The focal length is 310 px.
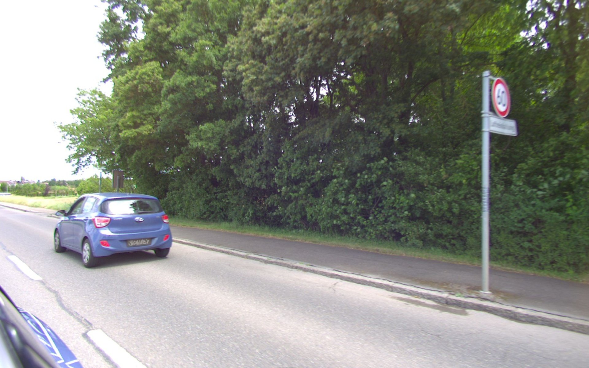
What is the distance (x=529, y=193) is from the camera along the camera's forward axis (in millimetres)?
6546

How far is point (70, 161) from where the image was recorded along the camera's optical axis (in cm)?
2007

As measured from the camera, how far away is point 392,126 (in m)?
8.09

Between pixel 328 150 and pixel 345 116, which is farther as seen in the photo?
pixel 328 150

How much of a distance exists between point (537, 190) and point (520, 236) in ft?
3.40

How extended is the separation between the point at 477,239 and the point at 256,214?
29.7 feet

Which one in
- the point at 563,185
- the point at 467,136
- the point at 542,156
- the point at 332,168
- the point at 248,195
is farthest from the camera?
the point at 248,195

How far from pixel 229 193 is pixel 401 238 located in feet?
28.0

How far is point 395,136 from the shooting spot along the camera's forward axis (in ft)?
27.7

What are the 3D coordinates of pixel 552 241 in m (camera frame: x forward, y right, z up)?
(6.01, 5.15, -1.11)

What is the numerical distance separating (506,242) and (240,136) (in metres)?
9.36

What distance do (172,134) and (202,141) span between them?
9.05ft

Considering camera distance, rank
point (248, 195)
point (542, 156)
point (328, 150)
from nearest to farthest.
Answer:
point (542, 156) → point (328, 150) → point (248, 195)

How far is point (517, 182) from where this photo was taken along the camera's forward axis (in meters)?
7.70

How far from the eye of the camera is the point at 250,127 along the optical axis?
12.2 meters

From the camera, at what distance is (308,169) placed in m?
10.2

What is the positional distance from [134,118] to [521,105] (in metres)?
14.0

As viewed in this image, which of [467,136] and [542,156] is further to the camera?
[467,136]

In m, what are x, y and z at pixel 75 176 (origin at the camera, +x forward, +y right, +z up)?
(21.17, -14.82, 0.42)

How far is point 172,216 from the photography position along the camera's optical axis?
5.54 metres

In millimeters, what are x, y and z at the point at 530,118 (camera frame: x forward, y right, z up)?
(7747, 6101, 1593)

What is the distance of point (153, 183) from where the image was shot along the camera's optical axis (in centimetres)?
2341

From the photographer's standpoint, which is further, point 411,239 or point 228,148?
point 228,148
